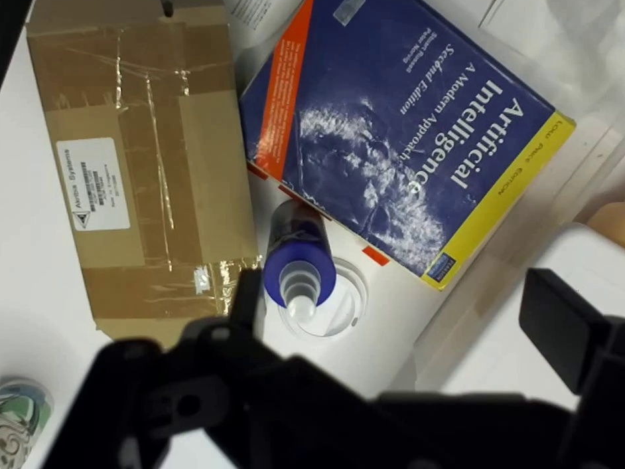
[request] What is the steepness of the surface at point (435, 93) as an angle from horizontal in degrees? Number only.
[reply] 1
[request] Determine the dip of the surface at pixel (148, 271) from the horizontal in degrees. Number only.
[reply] 5
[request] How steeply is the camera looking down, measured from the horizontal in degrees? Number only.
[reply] 74
